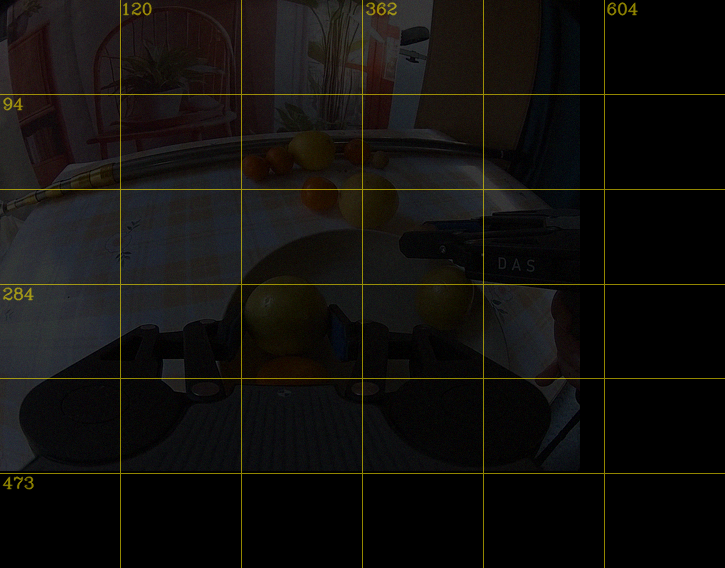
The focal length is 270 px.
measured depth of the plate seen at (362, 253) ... 221mm
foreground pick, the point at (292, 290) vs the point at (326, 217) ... The point at (292, 290)
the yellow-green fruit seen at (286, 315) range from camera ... 125mm
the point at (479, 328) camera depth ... 159mm
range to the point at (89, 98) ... 538mm
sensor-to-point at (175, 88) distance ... 613mm
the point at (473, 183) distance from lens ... 372mm
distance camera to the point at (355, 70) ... 670mm
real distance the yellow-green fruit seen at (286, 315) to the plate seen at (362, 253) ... 118mm
